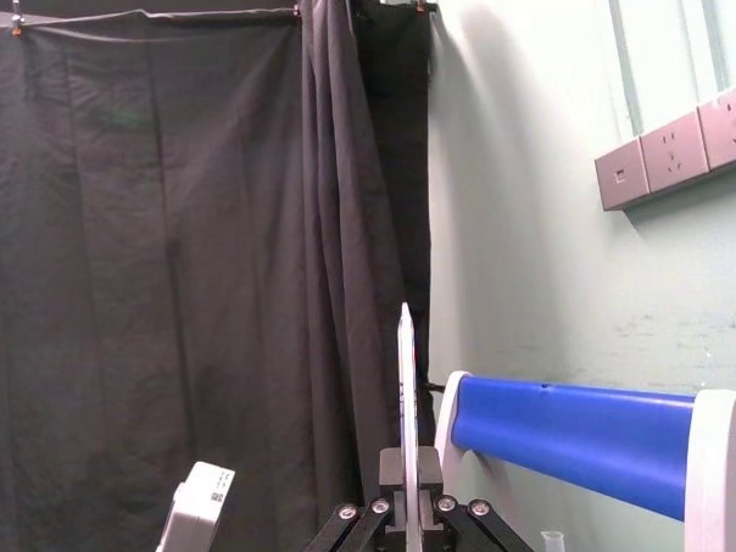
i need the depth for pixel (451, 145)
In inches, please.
Around 49.0 in.

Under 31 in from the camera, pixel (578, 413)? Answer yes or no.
Yes.

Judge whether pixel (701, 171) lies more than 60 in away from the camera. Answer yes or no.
No.

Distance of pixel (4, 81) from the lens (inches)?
About 47.0 in.

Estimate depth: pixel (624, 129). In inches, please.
Roughly 29.0 in from the viewpoint.

